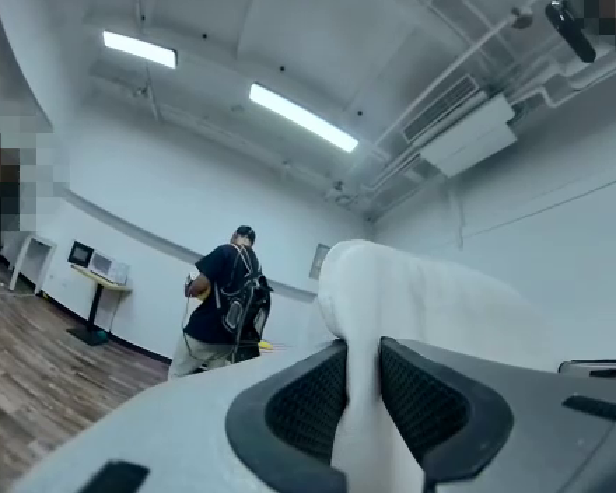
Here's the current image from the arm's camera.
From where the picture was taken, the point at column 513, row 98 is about 0.9 m away.
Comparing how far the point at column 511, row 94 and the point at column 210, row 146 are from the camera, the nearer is the point at column 511, row 94.
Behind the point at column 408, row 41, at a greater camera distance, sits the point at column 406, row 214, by 1.4 m.
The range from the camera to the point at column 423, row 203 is 2.5 m.
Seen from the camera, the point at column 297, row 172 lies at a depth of 3.2 m.
